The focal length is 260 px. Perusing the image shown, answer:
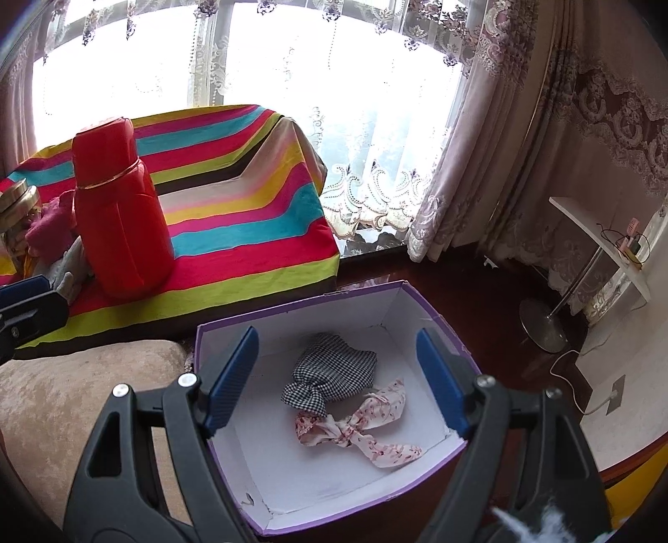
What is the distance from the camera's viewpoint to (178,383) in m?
0.067

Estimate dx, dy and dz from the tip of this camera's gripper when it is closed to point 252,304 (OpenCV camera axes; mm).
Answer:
(-110, 20, 184)

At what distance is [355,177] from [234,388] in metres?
1.046

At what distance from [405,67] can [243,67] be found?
1.960 feet

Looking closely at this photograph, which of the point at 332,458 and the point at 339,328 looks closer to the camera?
the point at 332,458

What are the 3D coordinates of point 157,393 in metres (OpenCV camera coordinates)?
(-0.062, 0.046, 0.063)

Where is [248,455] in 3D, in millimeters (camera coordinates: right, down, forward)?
(-114, 249, 243)

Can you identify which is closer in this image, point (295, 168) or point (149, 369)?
point (149, 369)

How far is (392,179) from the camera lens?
3.857ft

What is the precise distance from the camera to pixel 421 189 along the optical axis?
1211mm

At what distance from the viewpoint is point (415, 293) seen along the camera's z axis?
14.23 inches

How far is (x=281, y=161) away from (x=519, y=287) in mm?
1707

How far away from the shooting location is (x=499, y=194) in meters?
1.267

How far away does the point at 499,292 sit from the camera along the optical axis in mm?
1374

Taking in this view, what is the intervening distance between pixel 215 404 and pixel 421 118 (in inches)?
46.68

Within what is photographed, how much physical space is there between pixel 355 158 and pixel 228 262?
31.50 inches

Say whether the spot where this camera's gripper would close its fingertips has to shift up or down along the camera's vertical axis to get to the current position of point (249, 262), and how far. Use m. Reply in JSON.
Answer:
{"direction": "up", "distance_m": 0.033}

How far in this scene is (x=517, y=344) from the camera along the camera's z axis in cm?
108.0

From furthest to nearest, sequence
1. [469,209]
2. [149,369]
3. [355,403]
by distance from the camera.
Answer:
1. [469,209]
2. [355,403]
3. [149,369]

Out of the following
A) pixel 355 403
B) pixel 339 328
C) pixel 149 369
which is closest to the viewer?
pixel 149 369

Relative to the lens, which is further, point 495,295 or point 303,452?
point 495,295

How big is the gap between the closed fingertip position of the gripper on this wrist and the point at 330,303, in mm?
213

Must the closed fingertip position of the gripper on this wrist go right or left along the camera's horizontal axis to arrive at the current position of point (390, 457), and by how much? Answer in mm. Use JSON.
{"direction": "right", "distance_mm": 69}

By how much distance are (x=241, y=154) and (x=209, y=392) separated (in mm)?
592

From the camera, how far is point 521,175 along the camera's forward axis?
117.4cm

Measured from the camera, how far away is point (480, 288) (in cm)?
137.9

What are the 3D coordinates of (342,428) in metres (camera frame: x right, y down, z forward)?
(0.006, 0.213, 0.275)
